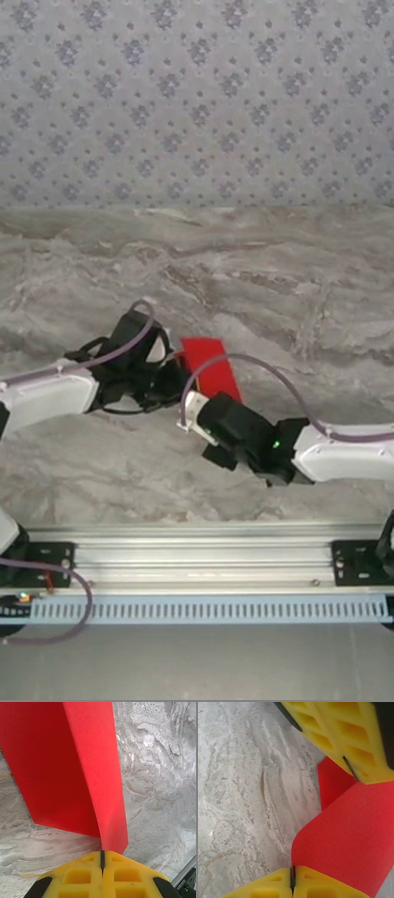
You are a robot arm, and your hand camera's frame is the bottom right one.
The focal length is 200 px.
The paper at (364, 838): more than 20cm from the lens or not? Nope
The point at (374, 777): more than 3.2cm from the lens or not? Yep
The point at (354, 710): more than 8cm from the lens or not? Nope
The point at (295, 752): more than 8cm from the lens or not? Yep
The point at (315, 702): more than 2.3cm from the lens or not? Yep
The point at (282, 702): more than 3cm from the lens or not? Yep
